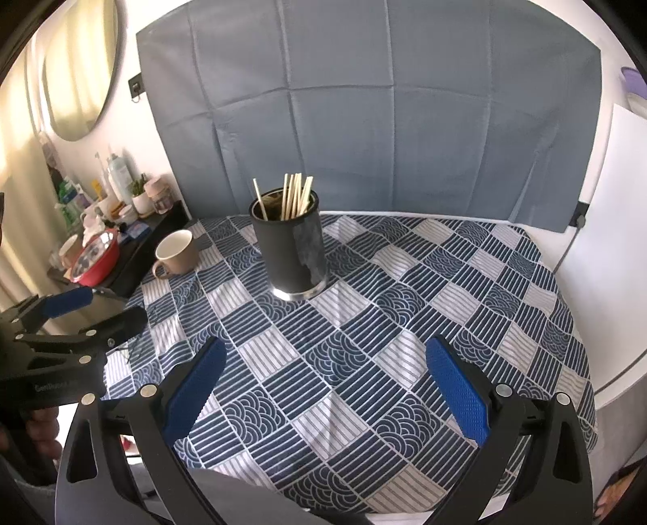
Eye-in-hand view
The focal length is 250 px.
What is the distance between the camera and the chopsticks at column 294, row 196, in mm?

402 millimeters from the camera.

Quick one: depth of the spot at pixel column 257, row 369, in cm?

The spot at pixel column 257, row 369 sits about 35.3 centimeters away.

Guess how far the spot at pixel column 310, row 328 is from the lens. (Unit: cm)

It's about 40.1 centimeters away.

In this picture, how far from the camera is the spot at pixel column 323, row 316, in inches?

It's roughly 16.3 inches from the lens.

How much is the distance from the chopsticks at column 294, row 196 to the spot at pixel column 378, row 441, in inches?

About 15.4 inches, straight-line.

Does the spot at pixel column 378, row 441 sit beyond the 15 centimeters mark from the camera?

yes

